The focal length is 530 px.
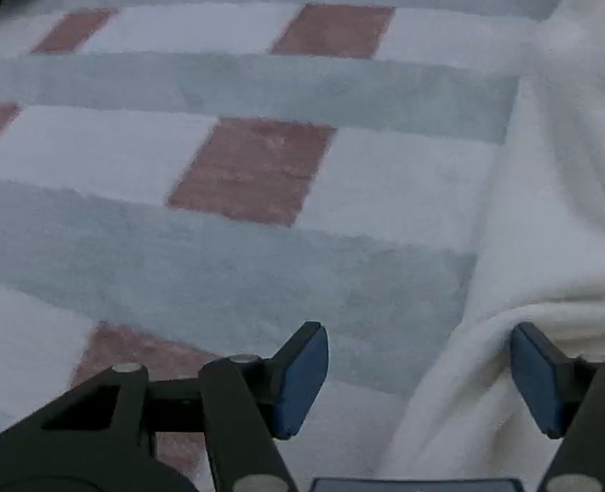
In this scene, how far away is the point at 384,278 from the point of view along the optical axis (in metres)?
0.215

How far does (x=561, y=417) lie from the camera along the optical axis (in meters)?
0.093

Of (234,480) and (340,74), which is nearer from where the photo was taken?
(234,480)

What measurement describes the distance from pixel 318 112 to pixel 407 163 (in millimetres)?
62

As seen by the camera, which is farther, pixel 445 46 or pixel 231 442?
pixel 445 46

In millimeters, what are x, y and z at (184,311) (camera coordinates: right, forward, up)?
(-49, 218, -27)

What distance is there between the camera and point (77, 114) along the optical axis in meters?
0.317

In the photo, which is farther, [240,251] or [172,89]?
[172,89]

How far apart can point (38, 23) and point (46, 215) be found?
0.875 feet

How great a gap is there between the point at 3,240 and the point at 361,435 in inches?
8.27

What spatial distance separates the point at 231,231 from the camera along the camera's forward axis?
24.0 centimetres

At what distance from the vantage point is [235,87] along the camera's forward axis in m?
0.310

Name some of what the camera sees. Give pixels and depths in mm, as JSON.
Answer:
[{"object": "plaid bed cover", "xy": [179, 168], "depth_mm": 271}]

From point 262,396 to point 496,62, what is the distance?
0.890ft

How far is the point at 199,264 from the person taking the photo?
0.232 metres

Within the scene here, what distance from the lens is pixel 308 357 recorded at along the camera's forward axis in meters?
0.125

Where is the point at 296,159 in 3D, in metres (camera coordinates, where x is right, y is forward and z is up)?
(-0.003, 0.264, 0.042)

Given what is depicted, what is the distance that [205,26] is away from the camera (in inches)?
14.24
